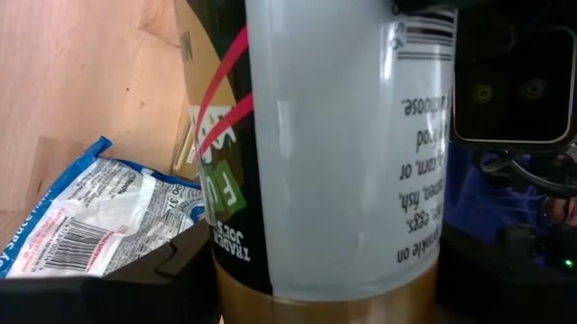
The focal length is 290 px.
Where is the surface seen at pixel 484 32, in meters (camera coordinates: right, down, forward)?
(0.076, -0.052, 0.114)

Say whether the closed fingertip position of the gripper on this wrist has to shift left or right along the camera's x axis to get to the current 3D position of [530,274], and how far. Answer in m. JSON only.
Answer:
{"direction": "right", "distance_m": 0.038}

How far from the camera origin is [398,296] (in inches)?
2.35

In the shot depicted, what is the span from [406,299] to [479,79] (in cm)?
10.9

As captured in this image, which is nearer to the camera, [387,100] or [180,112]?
[387,100]

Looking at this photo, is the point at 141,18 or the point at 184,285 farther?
the point at 141,18

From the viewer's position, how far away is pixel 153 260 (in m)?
0.065

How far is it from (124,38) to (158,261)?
21.1 cm

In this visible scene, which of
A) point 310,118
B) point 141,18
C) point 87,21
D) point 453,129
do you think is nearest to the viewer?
point 310,118

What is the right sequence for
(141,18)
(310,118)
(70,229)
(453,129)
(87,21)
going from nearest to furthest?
(310,118) < (453,129) < (70,229) < (87,21) < (141,18)

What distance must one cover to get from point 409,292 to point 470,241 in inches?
1.00

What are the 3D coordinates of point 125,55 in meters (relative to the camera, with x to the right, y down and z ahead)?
(-0.123, -0.082, 0.215)

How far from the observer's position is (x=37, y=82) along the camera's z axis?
18.2 cm

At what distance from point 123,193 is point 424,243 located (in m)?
0.191

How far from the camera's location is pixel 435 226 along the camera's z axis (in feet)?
0.208

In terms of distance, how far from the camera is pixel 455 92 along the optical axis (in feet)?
0.439

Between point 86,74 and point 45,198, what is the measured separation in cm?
8.8

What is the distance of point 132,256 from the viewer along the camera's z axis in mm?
197

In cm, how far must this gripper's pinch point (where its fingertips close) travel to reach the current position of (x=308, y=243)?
5.5

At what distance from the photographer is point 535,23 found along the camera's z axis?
105mm

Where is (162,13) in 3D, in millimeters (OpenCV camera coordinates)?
(-102, -121, 231)

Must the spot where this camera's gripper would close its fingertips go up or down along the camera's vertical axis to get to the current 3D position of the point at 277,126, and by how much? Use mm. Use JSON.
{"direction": "up", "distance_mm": 26}

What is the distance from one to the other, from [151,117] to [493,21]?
22.5 centimetres

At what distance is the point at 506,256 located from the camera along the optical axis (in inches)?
2.63

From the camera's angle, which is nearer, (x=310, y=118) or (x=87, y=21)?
(x=310, y=118)

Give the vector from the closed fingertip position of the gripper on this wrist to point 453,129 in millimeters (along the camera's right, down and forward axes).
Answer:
(67, -36, 28)

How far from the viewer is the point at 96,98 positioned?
20.5cm
